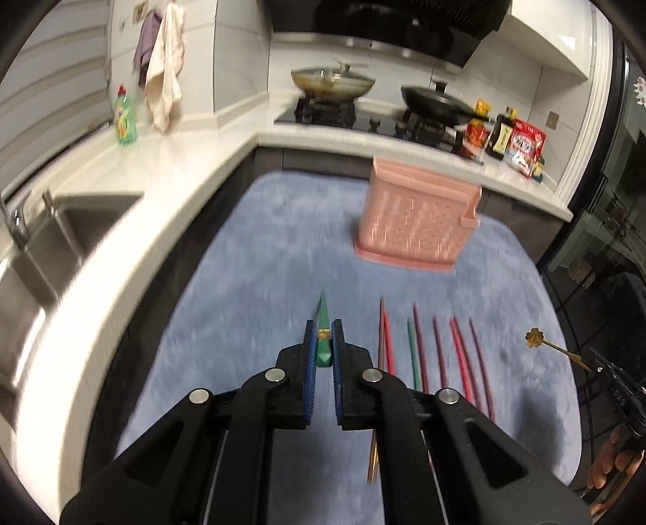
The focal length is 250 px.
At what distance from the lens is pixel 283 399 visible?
6.7 centimetres

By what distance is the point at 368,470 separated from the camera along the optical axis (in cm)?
18.4

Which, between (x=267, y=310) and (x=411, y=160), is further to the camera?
(x=411, y=160)

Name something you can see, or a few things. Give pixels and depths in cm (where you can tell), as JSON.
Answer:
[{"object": "blue mat", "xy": [263, 250], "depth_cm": 38.0}, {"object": "green chopstick", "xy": [323, 322]}, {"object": "green bottle", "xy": [125, 116]}, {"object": "pink perforated utensil holder", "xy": [416, 218], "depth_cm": 33.2}, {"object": "sink", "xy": [48, 238]}, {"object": "white counter", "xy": [133, 210], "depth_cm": 33.2}]

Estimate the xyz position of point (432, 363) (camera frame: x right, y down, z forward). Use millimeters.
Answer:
(139, 130, 278)

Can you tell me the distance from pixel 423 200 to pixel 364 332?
7.52 inches

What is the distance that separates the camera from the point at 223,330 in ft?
0.91

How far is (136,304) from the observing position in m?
0.26

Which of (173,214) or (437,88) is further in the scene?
(437,88)

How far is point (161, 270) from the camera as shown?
33.4cm

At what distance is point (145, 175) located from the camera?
42.4cm

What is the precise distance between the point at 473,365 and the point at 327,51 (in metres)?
1.29

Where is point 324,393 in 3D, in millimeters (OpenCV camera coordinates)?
(1, 142, 242)

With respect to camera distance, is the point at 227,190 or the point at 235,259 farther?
the point at 227,190

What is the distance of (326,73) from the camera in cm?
66.7

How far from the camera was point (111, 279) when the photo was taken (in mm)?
232

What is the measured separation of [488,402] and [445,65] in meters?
1.28

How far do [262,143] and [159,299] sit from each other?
53.2cm
